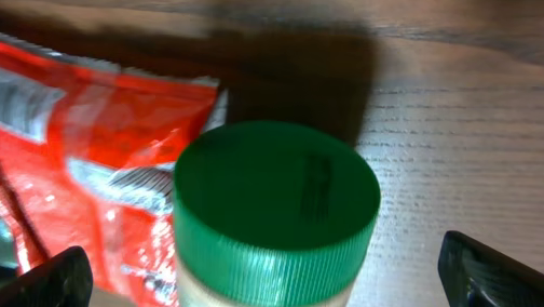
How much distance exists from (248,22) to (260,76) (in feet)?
0.068

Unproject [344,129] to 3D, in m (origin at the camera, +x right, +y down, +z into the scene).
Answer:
(0.029, -0.010, 0.140)

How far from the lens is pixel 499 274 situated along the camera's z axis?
2.97 inches

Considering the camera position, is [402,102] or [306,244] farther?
[402,102]

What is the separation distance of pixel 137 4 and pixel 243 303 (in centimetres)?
11.0

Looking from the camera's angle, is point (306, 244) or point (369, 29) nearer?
point (306, 244)

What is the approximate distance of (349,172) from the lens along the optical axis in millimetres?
117

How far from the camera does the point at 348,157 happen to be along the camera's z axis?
12.3 centimetres

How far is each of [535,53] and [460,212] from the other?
0.068 meters

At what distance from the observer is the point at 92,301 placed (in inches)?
10.02

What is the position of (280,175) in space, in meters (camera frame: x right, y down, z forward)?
(0.002, 0.007, 0.111)

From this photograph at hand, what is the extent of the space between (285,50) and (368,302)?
14.3 centimetres

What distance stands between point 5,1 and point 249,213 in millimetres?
135

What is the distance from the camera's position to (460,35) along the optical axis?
4.47 inches

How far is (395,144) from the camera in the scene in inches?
5.48

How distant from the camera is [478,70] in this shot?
0.119 m

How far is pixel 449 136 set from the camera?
13.3cm

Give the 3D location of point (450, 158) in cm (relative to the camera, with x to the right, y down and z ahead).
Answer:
(6.9, 0.2, 13.8)

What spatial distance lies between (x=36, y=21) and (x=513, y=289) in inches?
7.05

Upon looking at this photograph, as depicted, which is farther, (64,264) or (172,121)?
(172,121)

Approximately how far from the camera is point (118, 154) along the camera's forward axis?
0.118 metres
